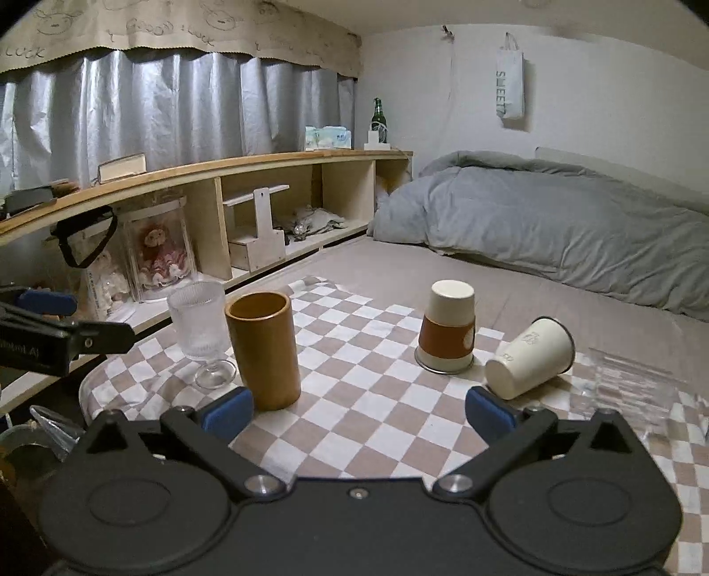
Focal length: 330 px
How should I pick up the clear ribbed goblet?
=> Gently, since it may be breakable.
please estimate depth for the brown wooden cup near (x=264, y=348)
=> 320 mm
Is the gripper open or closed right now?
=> The gripper is open, with its blue-padded fingers spread wide apart.
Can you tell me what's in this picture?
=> A robot gripper faces a checkered cloth holding several cups and a clear goblet, with a wooden shelf, silvery curtains and grey bedding in the background.
